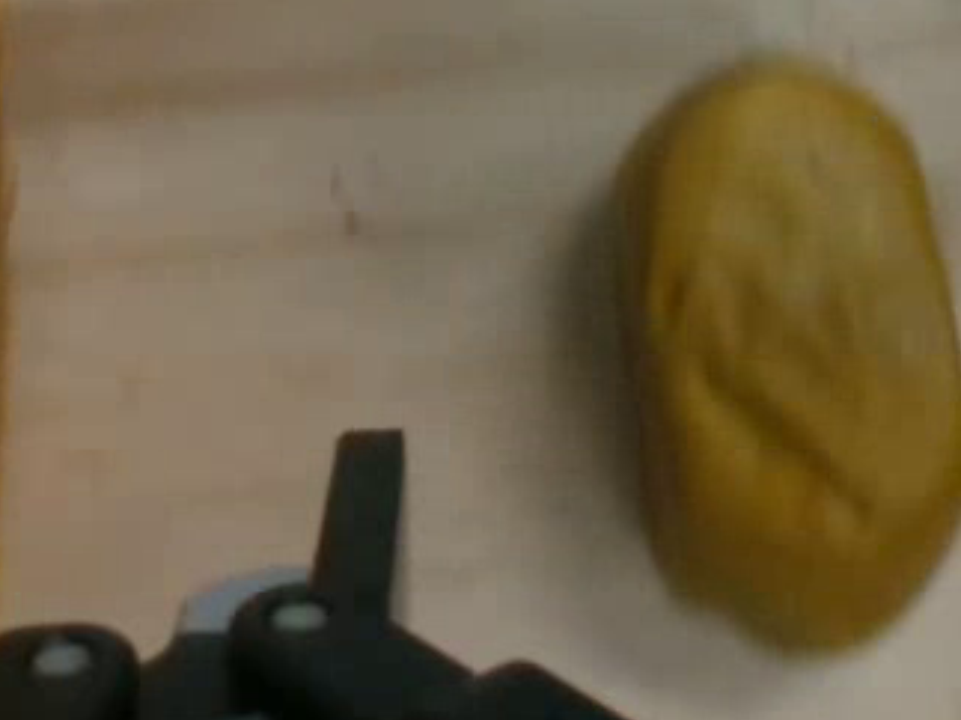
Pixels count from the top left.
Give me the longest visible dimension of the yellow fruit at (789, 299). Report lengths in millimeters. 91 mm
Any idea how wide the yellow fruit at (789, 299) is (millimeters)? 47 mm
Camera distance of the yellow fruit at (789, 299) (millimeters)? 269 mm
